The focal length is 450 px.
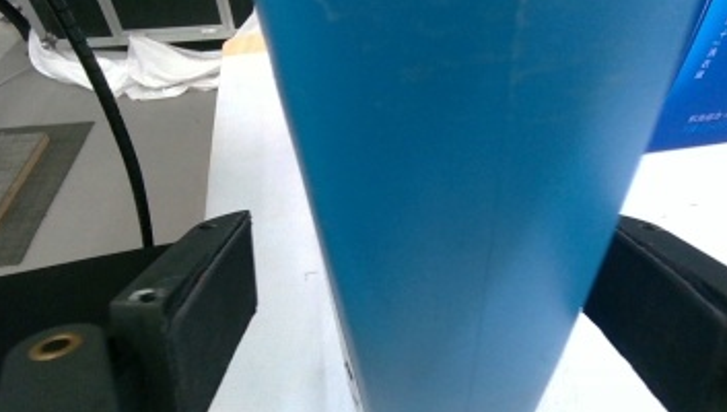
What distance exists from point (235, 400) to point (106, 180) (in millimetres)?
1548

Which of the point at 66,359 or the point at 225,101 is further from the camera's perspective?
the point at 225,101

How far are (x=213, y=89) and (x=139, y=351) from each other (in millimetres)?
2016

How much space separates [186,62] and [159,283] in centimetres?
211.6

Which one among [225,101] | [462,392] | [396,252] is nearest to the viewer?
[396,252]

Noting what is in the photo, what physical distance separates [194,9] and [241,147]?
211.5cm

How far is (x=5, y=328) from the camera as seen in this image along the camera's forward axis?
352 mm

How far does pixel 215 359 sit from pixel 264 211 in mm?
209

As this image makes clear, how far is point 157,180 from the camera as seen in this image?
59.22 inches

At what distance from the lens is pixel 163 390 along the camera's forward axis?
67 mm

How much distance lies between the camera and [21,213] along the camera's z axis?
1406 millimetres

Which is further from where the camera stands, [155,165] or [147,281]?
[155,165]

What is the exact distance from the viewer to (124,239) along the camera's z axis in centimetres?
131.9

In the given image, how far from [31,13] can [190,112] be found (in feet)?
3.236

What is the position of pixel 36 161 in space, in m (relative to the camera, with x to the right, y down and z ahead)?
(-1.133, -0.153, 1.580)

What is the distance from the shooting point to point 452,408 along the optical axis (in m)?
0.071

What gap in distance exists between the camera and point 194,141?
1653 millimetres

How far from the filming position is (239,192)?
11.79 inches

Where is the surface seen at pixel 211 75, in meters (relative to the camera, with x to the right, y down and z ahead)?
(-0.646, -0.556, 1.928)

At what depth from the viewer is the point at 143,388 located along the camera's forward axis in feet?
0.221

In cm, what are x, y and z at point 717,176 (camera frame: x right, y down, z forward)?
(24.5, -2.1, 29.9)

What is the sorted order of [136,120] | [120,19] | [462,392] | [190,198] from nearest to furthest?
[462,392] < [190,198] < [136,120] < [120,19]

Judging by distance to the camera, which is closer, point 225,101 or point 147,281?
point 147,281
